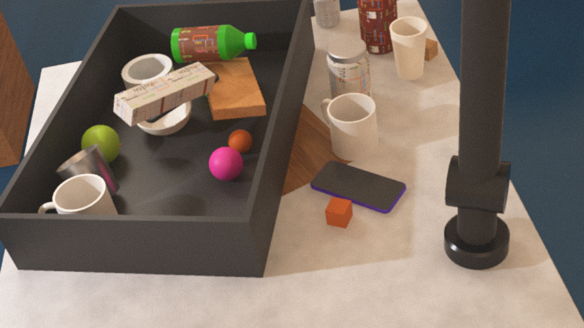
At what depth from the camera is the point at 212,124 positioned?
1.420 metres

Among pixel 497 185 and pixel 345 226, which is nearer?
pixel 497 185

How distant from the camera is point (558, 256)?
2151 mm

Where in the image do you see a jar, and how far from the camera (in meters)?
(349, 67), 1.331 meters

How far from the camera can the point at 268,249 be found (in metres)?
1.166

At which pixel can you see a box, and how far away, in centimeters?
[163, 94], 127.2 centimeters

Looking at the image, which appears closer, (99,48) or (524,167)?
(99,48)

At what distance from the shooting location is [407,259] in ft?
3.682

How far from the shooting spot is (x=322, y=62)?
152.4 centimetres

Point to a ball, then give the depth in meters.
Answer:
(225, 163), 1.261 meters

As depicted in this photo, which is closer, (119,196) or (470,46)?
(470,46)

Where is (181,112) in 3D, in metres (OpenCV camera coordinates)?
(-0.208, -0.096, 1.445)

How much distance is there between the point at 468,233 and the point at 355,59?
0.402 m

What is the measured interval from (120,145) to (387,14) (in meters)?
0.554

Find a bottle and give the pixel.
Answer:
(210, 43)

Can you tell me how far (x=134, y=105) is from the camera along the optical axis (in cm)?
123.4

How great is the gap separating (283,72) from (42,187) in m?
0.446

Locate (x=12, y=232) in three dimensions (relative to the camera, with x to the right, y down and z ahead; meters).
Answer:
(-0.420, 0.103, 1.152)

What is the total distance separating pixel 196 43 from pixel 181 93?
0.159 meters

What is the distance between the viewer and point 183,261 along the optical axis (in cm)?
113.6

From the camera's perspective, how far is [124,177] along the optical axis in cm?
134.3
